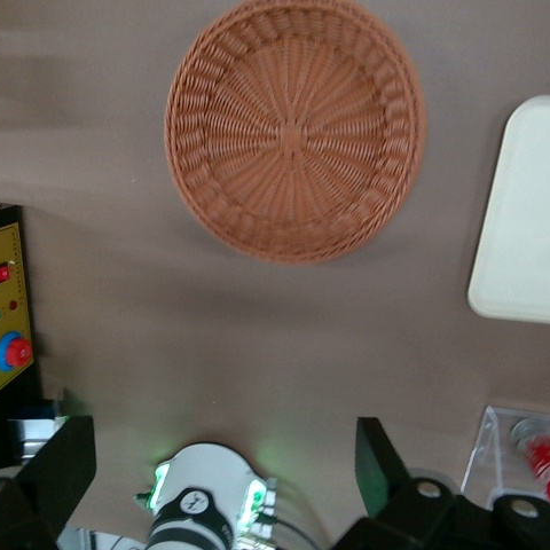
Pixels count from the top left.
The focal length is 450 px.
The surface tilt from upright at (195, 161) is 35 deg.
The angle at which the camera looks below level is 70 deg.
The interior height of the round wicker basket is 4.6 centimetres.
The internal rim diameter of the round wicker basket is 27.6 centimetres.
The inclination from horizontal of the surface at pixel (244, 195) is 4 deg.
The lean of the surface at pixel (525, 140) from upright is 89 deg.
